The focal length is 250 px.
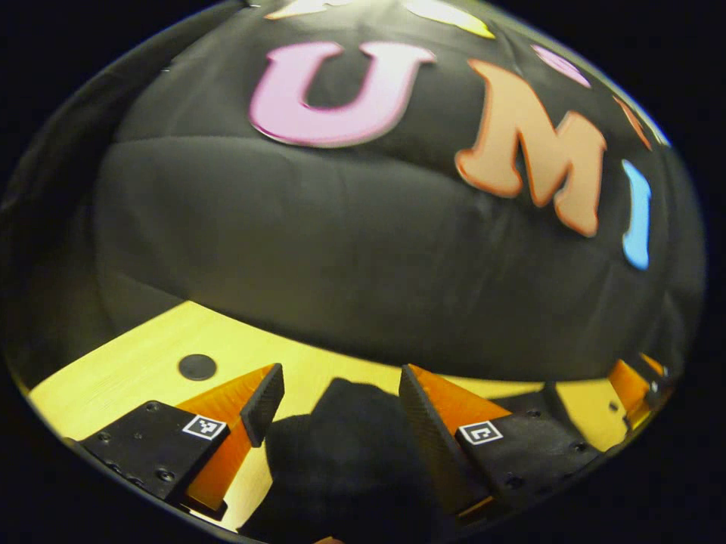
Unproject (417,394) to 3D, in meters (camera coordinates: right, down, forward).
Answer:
(0.030, 0.072, 0.109)

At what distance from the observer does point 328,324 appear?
367mm

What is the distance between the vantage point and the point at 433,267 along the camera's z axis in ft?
1.058

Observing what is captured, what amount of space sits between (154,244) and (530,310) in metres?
0.702

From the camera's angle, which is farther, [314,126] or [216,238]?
[216,238]

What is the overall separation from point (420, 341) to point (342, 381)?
145 mm

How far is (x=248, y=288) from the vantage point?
359mm

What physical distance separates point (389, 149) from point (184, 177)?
366 mm

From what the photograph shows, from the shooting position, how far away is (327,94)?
0.273 m

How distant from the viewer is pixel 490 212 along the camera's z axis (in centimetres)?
28.6

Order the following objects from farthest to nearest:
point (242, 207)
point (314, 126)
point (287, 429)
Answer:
1. point (242, 207)
2. point (314, 126)
3. point (287, 429)

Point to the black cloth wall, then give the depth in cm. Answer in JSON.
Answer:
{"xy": [346, 249], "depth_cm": 33.2}

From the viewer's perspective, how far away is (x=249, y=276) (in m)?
0.354

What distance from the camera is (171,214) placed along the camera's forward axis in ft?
1.093

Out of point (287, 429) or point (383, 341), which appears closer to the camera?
point (287, 429)

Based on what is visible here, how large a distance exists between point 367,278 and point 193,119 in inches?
19.74

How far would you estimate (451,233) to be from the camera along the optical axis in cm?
30.5

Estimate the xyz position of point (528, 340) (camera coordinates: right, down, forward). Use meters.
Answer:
(0.290, 0.132, 0.330)
